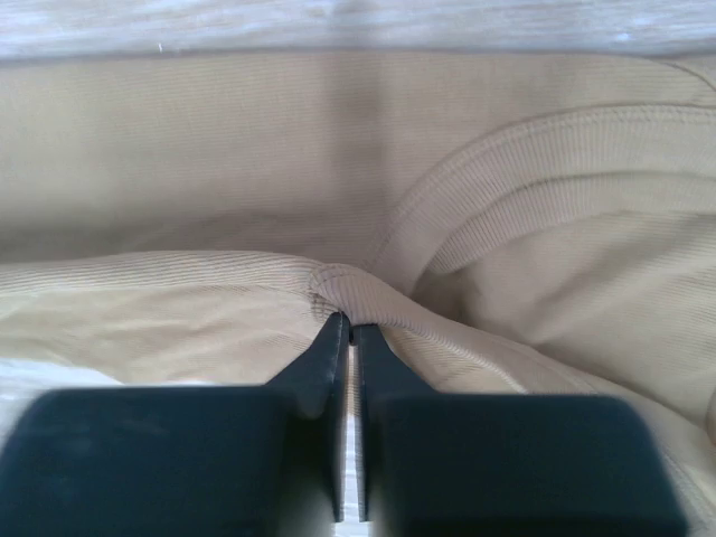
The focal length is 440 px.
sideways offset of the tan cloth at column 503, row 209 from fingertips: 6.1 centimeters to the right
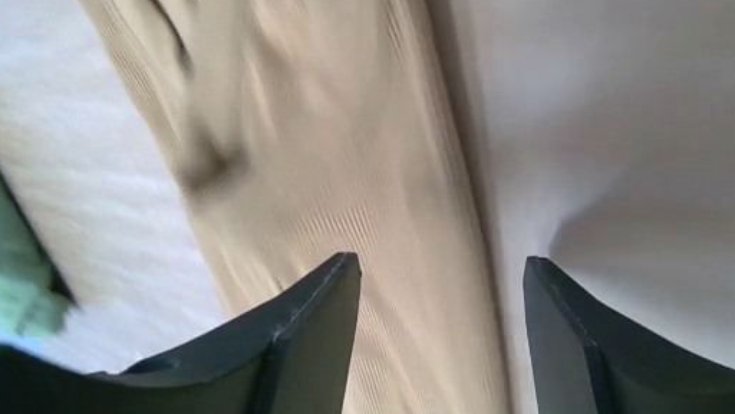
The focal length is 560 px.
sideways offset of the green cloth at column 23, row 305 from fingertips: 33.4 centimeters to the left
